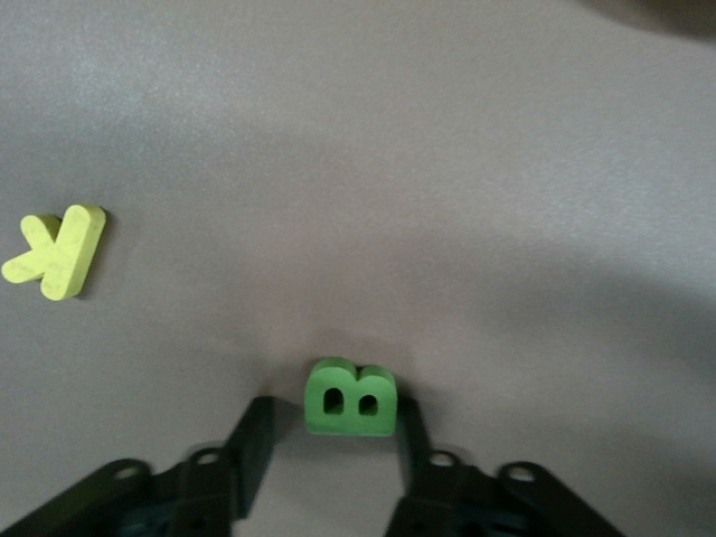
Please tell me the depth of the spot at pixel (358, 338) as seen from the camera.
14.7 centimetres or so.
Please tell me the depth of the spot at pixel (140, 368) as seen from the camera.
15.2 centimetres or so.
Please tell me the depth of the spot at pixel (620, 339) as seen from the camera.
14.5 centimetres or so.
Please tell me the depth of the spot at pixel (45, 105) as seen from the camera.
13.6 centimetres or so.
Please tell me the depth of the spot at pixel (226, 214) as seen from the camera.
14.1 centimetres or so.
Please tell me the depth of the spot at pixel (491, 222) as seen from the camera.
13.9 centimetres or so.
